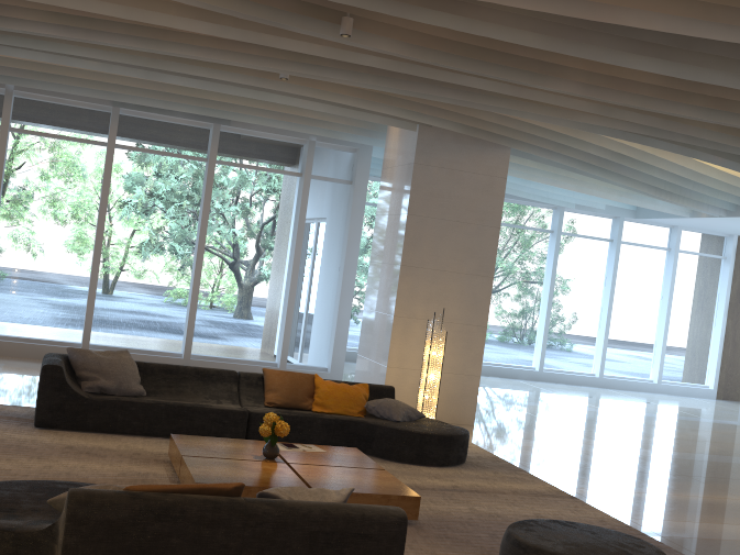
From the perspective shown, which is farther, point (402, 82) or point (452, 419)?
point (452, 419)

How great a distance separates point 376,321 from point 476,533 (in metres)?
5.69

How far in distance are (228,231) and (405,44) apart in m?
6.65

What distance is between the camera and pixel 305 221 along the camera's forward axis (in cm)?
1398

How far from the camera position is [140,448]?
8.23 metres

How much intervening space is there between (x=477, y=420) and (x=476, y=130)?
3.81m

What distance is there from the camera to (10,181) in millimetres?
12968

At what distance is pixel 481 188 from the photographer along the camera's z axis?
12122mm

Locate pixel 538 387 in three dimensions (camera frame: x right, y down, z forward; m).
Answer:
(3.13, 2.05, 18.23)

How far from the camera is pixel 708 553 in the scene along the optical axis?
7.34m

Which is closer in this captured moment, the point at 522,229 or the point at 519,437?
the point at 519,437

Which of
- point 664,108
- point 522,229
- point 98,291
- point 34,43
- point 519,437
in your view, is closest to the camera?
point 664,108

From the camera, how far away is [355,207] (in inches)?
559

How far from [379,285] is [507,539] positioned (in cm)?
699

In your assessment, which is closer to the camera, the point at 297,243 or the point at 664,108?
the point at 664,108

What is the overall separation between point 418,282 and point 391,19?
16.1ft

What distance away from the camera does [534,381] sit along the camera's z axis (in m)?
19.2

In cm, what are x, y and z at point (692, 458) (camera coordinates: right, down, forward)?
(392, 221, 1193)

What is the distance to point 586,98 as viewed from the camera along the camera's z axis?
9.07 metres

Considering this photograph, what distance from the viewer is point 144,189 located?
44.3ft

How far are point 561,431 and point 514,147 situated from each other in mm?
3751

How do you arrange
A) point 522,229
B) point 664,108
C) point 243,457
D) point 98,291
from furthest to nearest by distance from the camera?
point 522,229
point 98,291
point 664,108
point 243,457

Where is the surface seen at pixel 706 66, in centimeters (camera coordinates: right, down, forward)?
(250, -157, 728)
